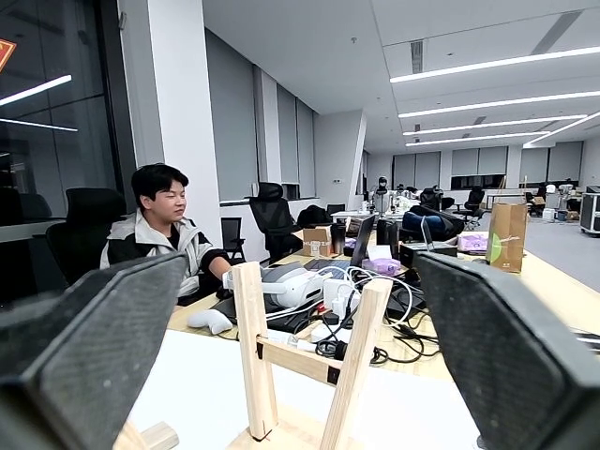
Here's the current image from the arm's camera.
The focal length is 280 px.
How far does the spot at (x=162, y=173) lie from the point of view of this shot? around 103 centimetres
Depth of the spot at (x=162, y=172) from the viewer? around 103 centimetres
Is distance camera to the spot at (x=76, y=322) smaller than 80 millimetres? yes
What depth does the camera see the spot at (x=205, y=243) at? around 121 centimetres
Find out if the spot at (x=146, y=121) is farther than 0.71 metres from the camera yes
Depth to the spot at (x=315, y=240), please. around 150 centimetres
